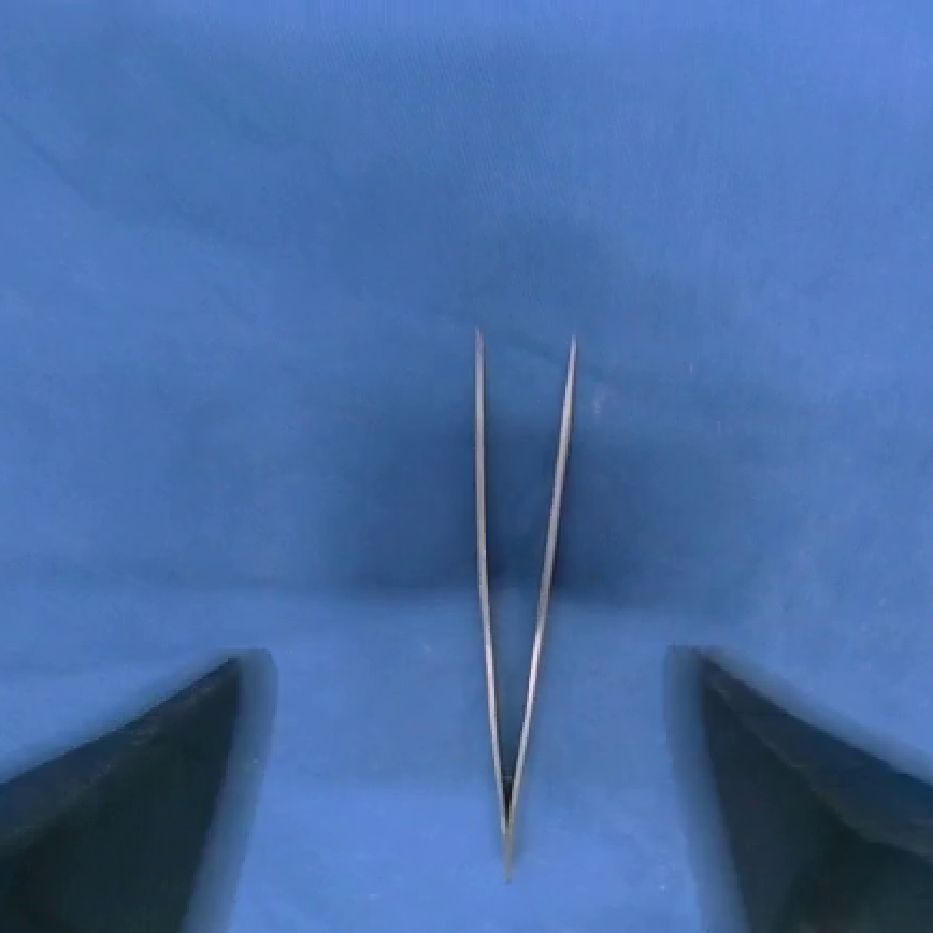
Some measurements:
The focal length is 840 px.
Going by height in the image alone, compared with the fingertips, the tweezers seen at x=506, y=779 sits lower.
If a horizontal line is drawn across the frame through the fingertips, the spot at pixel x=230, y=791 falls below it.
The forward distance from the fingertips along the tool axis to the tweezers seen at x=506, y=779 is 8 millimetres.
